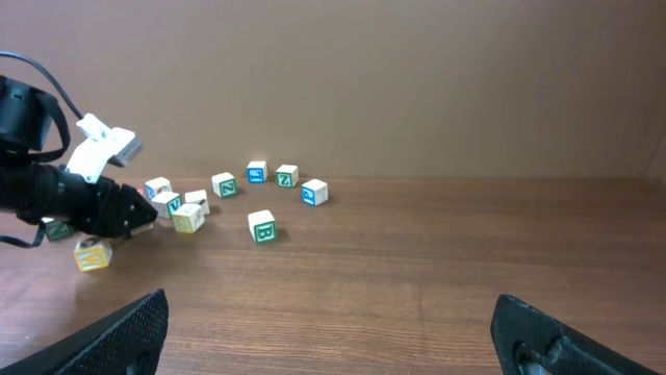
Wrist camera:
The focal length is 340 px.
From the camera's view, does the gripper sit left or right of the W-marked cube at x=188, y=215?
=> right
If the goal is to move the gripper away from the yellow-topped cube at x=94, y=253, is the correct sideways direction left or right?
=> right
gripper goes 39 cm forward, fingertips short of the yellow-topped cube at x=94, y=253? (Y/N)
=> N
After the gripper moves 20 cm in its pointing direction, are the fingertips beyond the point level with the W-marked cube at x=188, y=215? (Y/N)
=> N
